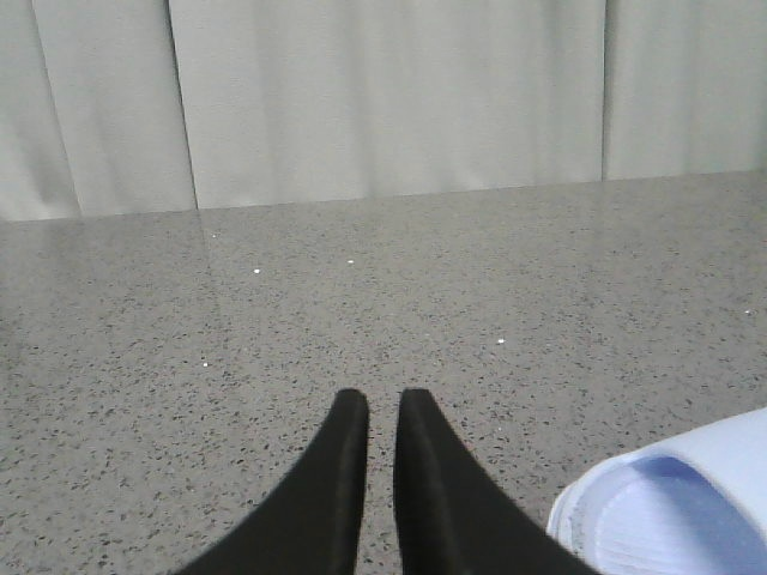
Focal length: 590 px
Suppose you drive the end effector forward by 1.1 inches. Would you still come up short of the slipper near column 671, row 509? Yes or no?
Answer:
yes
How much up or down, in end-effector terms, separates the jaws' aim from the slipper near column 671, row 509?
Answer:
2.8 inches down
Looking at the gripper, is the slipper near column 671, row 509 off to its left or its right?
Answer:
right
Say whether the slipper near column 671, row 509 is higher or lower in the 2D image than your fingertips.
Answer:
lower
